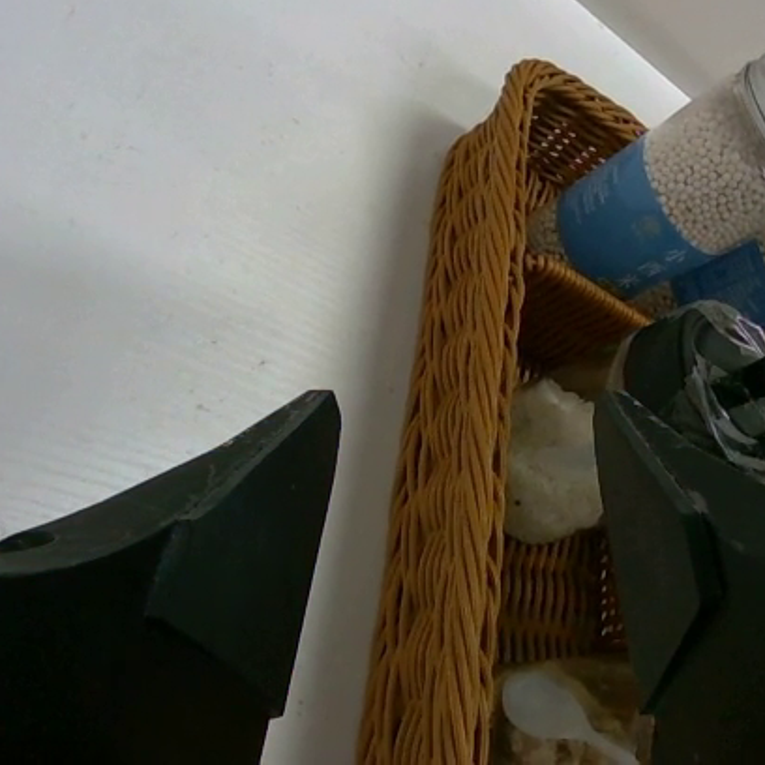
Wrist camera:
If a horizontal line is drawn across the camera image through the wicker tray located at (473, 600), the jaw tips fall above it.
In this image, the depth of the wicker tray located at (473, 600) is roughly 20.7 centimeters.
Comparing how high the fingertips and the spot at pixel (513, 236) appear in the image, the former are lower.
